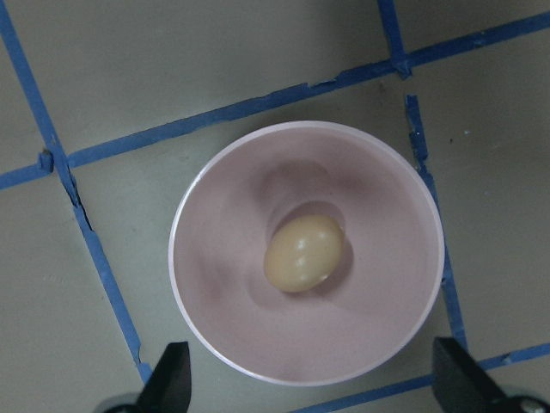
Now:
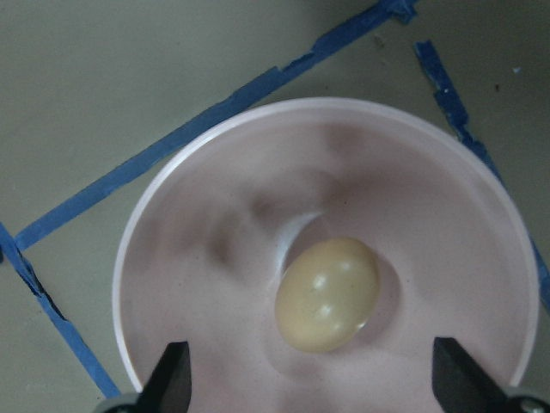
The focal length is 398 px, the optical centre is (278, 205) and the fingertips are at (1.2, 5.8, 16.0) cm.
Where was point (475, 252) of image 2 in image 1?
[410, 247]
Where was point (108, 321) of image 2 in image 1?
[128, 240]
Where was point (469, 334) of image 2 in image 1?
[392, 299]
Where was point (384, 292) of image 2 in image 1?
[340, 261]
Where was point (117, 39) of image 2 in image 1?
[191, 27]
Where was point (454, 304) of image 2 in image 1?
[387, 279]
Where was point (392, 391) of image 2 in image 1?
[332, 331]
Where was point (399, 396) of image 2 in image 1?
[337, 334]
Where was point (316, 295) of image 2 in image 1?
[296, 250]
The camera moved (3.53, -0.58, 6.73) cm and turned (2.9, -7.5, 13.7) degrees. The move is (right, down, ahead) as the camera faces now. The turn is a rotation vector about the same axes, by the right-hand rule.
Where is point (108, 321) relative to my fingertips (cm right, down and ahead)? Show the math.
Same point in image 1: (128, 240)
Lens distortion: small
Without the rotation = (128, 240) rotated by (-2.9, 7.5, -13.7) degrees = (198, 286)
Shift in x = 198 - 108 = 90 px
Pixels from centre = 198 - 278 = -80 px
Depth = (focal length * move right - pixels from centre * move ahead) / shift = (398 * 3.53 - (-80) * 6.73) / 90 = (1404.94 - (-538.4)) / 90 = 1943.34 / 90 = 21.6 cm
Right of the camera = (x - centre x) * depth / focal length = (108 - 278) * 21.6 / 398 = -9.2 cm
Down from the camera = (y - centre y) * depth / focal length = (321 - 205) * 21.6 / 398 = 6.3 cm
From the fingertips = (right, down, depth) - fingertips = (-9.2, 6.3, 21.6) - (1.2, 5.8, 16.0) = (-10.4, 0.5, 5.6) cm
Between the fingers? no
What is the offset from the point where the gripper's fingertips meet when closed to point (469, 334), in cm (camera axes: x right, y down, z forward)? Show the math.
Same point in image 1: (392, 299)
Lens distortion: small
Without the rotation = (392, 299) rotated by (-2.9, 7.5, -13.7) degrees = (475, 288)
Shift in y = 288 - 334 = -46 px
Pixels from centre = 288 - 205 = 83 px
Depth = (focal length * move down - pixels from centre * move ahead) / shift = (398 * (-0.58) - 83 * 6.73) / (-46) = (-230.84 - 558.59) / (-46) = -789.43 / (-46) = 17.2 cm
Right of the camera = (x - centre x) * depth / focal length = (469 - 278) * 17.2 / 398 = 8.3 cm
Down from the camera = (y - centre y) * depth / focal length = (334 - 205) * 17.2 / 398 = 5.6 cm
From the fingertips = (right, down, depth) - fingertips = (8.3, 5.6, 17.2) - (1.2, 5.8, 16.0) = (7.1, -0.2, 1.2) cm
Between the fingers? no
